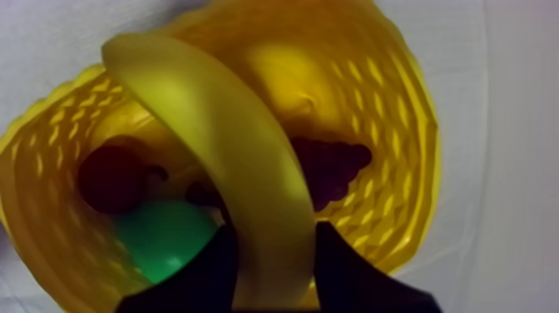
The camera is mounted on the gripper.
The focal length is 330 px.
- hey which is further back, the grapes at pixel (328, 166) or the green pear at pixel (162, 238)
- The grapes.
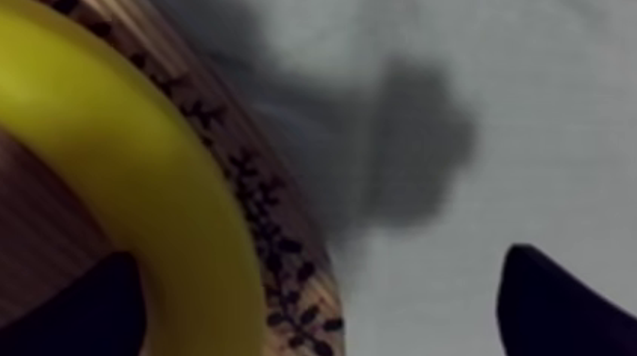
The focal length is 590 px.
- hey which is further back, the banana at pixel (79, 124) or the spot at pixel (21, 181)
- The spot at pixel (21, 181).
